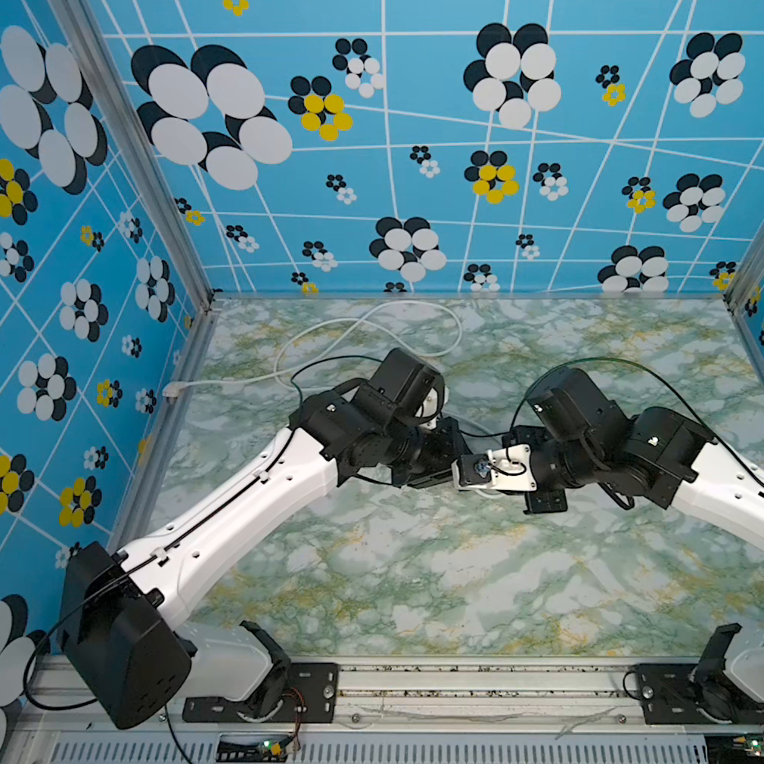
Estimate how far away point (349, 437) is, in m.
0.522
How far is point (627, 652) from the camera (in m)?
0.788
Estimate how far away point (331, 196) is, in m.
1.080
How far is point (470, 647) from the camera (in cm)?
79.4
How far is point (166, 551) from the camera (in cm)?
43.0
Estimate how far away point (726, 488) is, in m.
0.472
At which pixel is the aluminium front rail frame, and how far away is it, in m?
(597, 722), 0.733 m
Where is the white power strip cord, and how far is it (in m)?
(171, 390), 1.079 m
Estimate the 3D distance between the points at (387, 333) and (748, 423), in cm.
71.0
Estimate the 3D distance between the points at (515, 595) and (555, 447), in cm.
34.4
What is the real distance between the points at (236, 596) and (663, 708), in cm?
61.8
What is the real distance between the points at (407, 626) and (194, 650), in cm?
39.3
